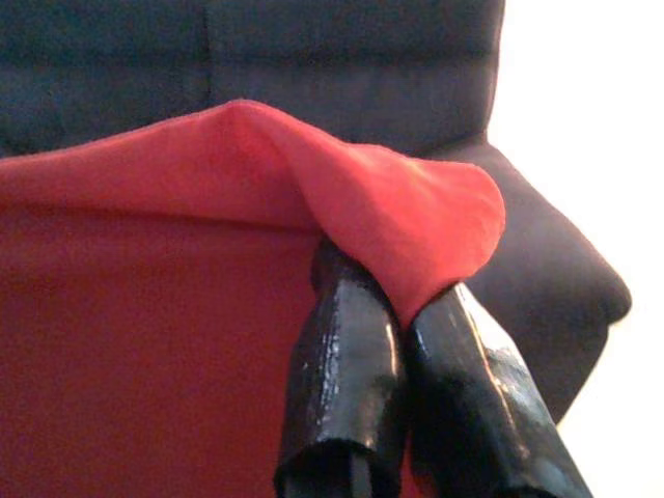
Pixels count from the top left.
* **depth at point [362, 103]:** 89 centimeters
* **point [271, 133] depth estimate:** 8 centimeters
* **point [464, 309] depth value:** 6 centimeters
* **straight-line distance point [464, 309] to point [271, 133]:** 5 centimeters
* **3D distance between point [110, 201] and point [362, 103]:** 85 centimeters
* **point [421, 293]–point [95, 259] distance:** 8 centimeters
* **depth at point [95, 259]:** 10 centimeters
